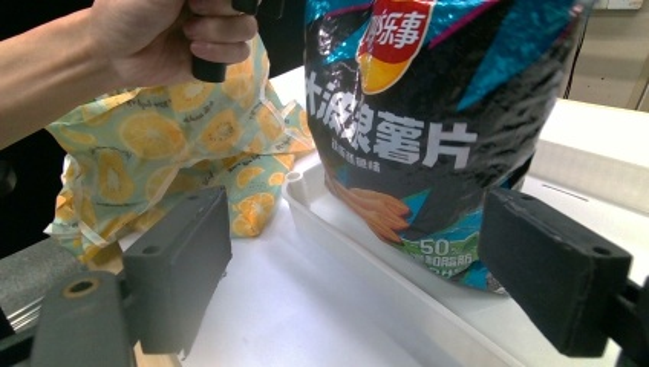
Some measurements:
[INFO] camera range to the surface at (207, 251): 8 cm
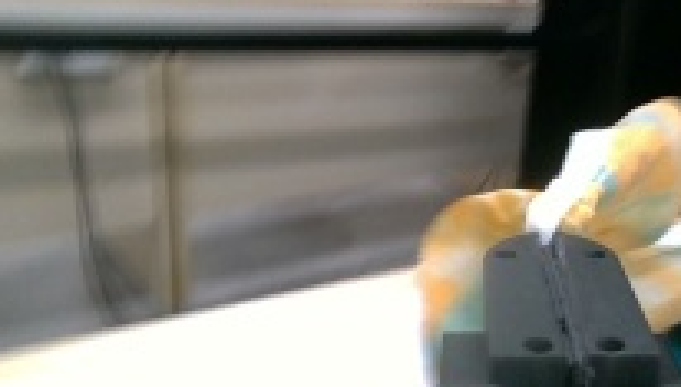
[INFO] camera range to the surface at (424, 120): 195 cm
